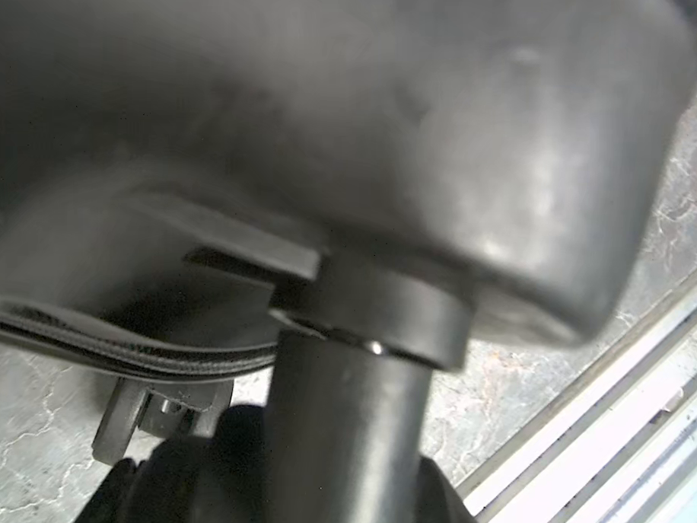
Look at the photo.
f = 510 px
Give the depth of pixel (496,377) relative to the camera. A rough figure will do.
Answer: approximately 12 inches
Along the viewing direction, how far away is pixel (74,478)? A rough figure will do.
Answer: approximately 9 inches
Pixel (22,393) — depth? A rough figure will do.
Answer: approximately 8 inches
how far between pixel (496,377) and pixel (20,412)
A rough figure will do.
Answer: approximately 10 inches
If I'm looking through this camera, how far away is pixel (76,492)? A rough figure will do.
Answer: approximately 9 inches
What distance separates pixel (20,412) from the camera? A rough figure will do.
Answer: approximately 8 inches
